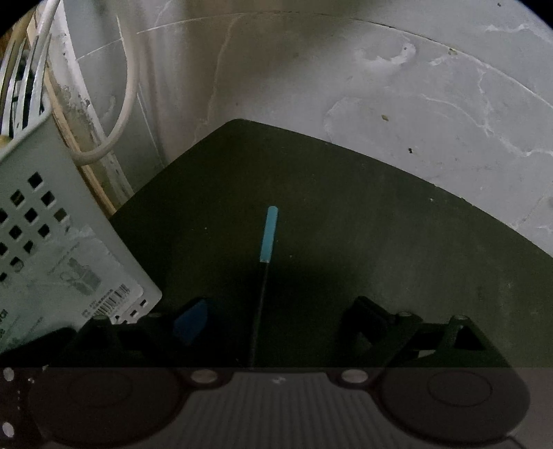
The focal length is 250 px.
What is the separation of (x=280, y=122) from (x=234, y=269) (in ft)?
0.66

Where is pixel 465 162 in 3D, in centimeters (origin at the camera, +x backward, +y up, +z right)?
(-20.1, 7.4, 18.6)

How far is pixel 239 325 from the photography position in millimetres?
157

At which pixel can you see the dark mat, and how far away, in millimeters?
(380, 225), 202 millimeters

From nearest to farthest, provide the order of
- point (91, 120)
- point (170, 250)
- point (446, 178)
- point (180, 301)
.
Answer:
point (180, 301)
point (170, 250)
point (446, 178)
point (91, 120)

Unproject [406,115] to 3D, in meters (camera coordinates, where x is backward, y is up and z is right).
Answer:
(-0.208, 0.116, 0.122)

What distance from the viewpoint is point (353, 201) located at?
217 mm

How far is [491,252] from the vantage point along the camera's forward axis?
0.18 meters

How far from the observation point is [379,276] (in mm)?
175

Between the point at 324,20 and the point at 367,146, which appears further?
the point at 367,146

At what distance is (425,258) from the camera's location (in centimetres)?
18.2

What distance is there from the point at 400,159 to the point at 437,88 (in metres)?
0.09

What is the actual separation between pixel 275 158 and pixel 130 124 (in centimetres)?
35.9

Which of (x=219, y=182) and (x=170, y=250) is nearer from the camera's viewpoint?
(x=170, y=250)

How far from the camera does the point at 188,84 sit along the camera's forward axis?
0.32m

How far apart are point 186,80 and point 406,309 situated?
395 millimetres

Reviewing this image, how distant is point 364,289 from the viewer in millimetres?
169

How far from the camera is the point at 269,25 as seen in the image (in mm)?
200
